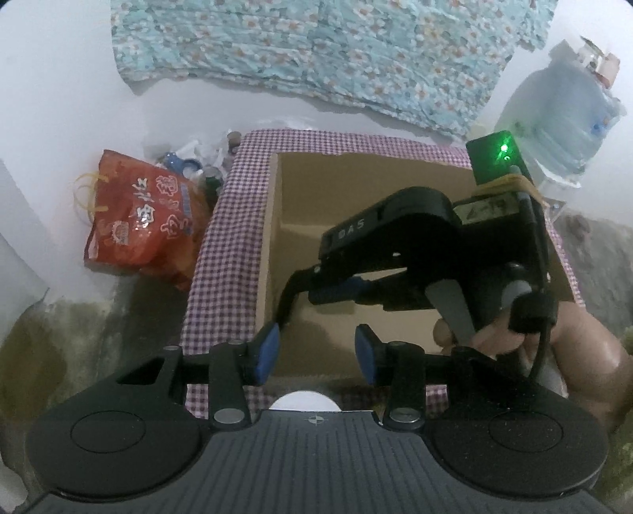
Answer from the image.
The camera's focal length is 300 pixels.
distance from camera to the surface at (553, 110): 68.6 centimetres
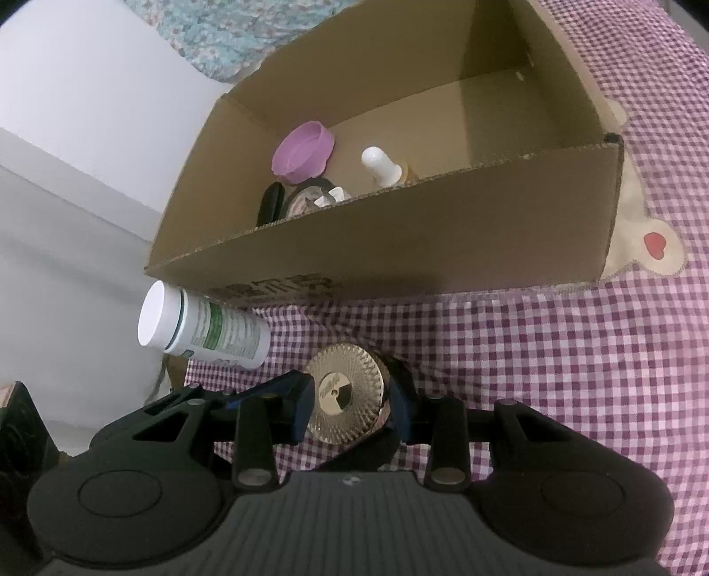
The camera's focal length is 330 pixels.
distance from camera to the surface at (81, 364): 81.2 centimetres
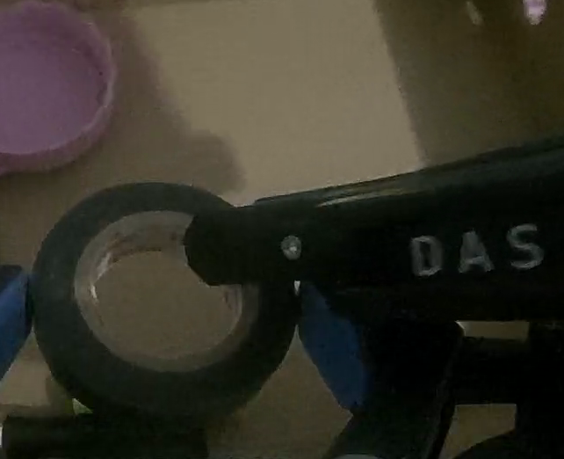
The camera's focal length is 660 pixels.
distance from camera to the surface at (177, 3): 29.0 centimetres
